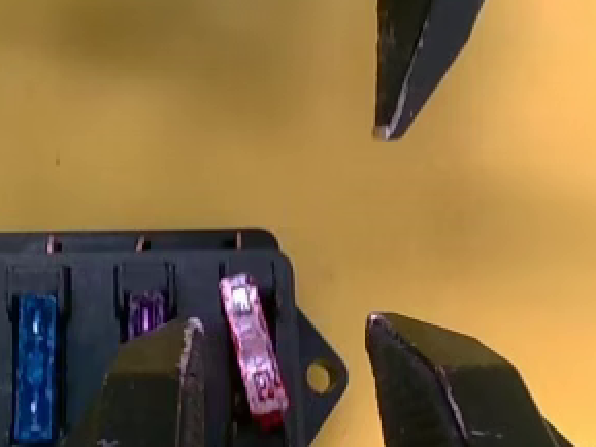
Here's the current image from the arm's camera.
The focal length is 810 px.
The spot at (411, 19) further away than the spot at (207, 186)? No.
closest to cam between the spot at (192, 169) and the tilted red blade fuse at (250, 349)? The tilted red blade fuse at (250, 349).
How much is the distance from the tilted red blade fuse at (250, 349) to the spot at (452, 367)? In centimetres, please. 4.3 cm.
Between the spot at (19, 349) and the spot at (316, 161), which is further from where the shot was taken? The spot at (316, 161).
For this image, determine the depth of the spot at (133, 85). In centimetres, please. 15.4 cm.
